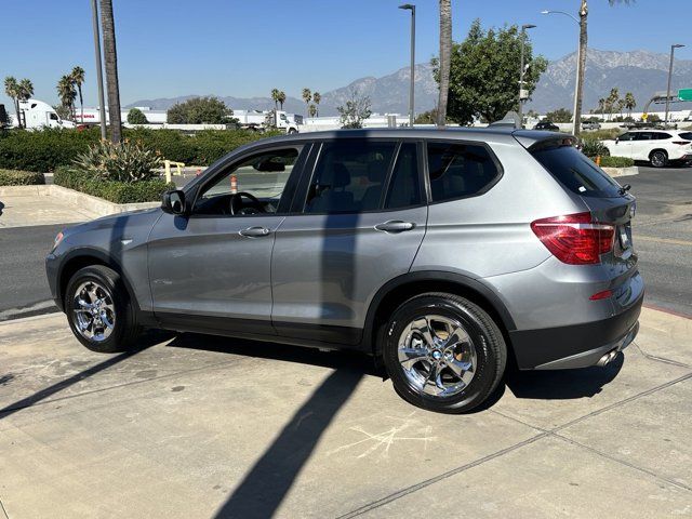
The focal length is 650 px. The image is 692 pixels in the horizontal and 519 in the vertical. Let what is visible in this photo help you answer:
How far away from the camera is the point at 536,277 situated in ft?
12.4

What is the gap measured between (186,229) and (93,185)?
12.2m

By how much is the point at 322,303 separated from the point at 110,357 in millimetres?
2151

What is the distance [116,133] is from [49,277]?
13.7 metres

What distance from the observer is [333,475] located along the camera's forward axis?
11.3 ft

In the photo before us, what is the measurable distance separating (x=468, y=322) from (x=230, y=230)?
1873 millimetres

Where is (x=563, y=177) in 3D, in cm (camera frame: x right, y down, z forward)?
(134, -50, 401)

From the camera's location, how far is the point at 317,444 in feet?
12.5

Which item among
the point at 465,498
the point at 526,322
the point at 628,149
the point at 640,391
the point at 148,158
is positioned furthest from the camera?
the point at 628,149

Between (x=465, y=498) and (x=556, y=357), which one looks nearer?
(x=465, y=498)

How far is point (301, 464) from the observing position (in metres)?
3.58

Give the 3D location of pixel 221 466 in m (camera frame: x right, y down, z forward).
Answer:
(-0.69, 1.14, 3.57)

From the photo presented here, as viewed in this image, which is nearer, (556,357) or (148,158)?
(556,357)

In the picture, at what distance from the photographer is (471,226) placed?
13.0 ft

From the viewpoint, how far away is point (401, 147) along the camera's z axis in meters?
4.38

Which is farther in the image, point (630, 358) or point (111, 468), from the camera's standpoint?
point (630, 358)

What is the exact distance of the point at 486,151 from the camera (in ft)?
13.5

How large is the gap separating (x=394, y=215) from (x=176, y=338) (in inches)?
108

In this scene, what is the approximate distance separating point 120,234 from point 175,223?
1.87 feet

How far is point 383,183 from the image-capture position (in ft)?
14.3

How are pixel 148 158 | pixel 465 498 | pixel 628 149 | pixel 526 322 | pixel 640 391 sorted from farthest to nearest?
pixel 628 149, pixel 148 158, pixel 640 391, pixel 526 322, pixel 465 498

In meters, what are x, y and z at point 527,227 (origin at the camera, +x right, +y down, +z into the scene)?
(1.07, -0.19, 3.83)

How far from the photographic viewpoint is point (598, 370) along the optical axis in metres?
5.01
